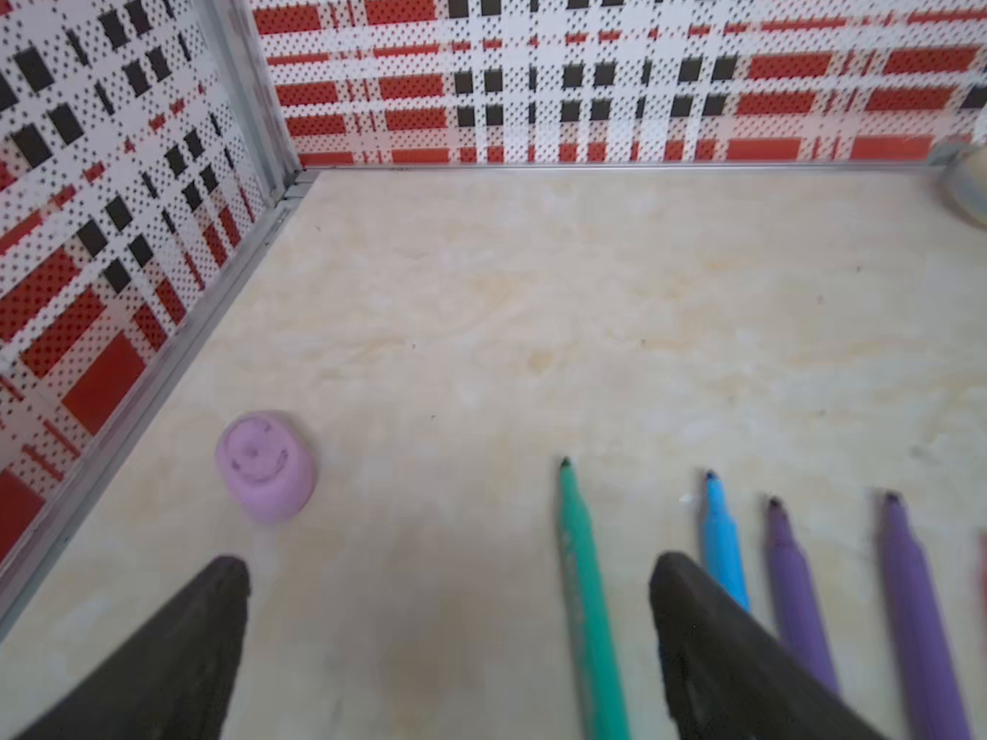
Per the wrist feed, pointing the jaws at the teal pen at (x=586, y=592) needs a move down.
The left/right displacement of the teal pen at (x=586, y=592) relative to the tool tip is 0.062 m right.
